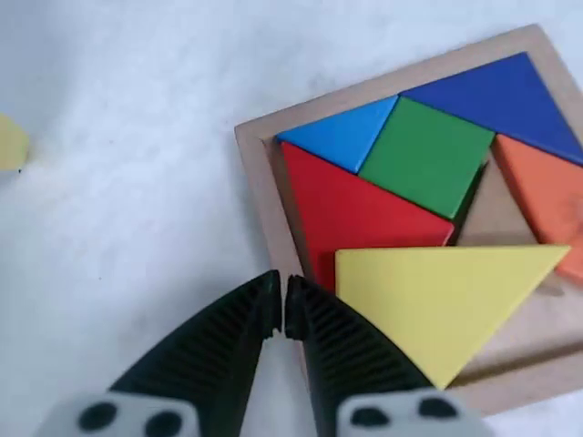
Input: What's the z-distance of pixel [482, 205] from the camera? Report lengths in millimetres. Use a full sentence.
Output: The range from the camera to pixel [482, 205] is 146 millimetres.
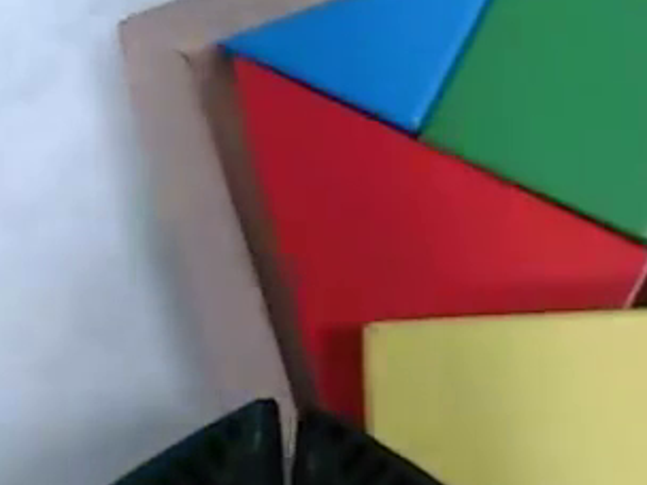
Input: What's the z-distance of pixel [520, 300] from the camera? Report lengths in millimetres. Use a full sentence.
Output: The range from the camera to pixel [520, 300] is 136 millimetres.
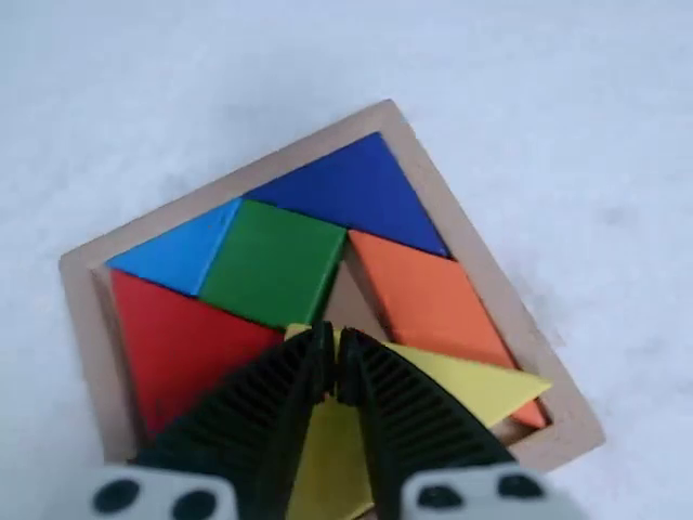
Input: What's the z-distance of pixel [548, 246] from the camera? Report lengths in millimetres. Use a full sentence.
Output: The range from the camera to pixel [548, 246] is 153 millimetres.
